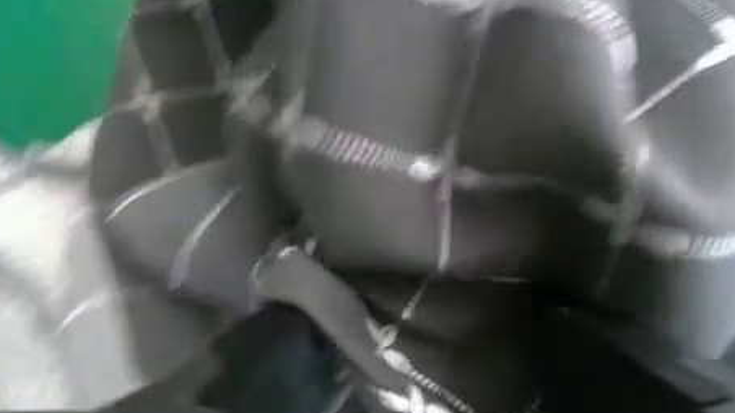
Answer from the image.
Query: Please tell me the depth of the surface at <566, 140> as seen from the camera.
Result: Around 81 millimetres
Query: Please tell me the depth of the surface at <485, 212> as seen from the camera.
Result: Around 91 millimetres
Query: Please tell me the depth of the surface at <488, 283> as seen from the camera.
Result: Around 99 millimetres
